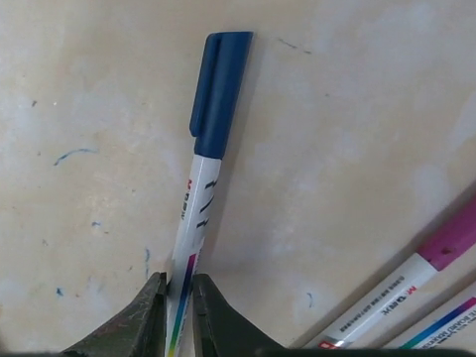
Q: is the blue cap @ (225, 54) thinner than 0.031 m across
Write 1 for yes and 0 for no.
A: 1
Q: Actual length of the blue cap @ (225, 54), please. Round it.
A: It comes to about 0.04 m.
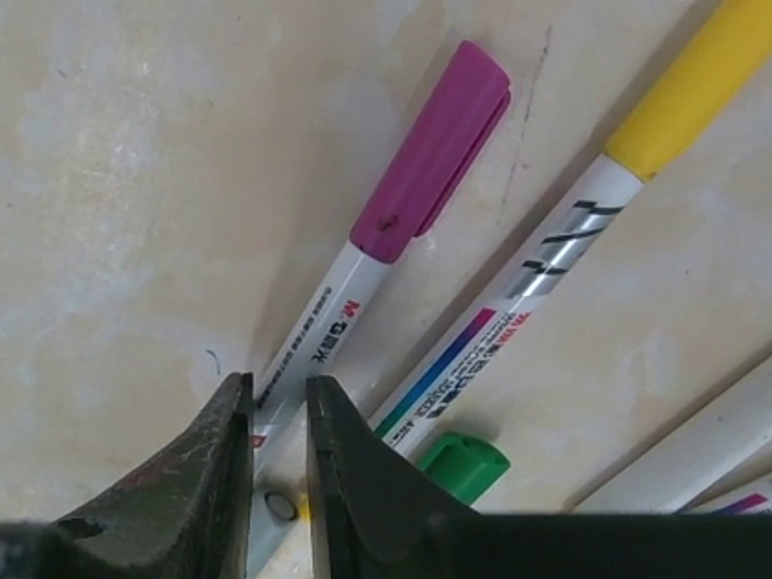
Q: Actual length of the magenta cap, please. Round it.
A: It comes to about 0.04 m.
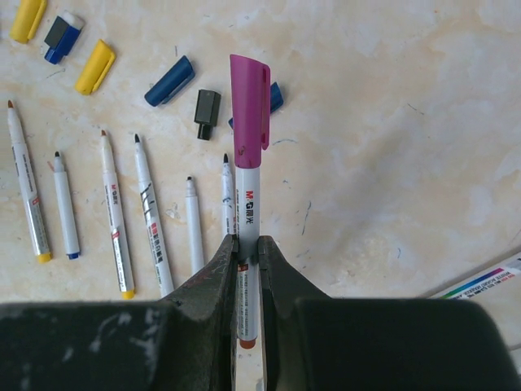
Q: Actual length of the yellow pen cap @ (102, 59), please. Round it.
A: It comes to about 0.04 m.
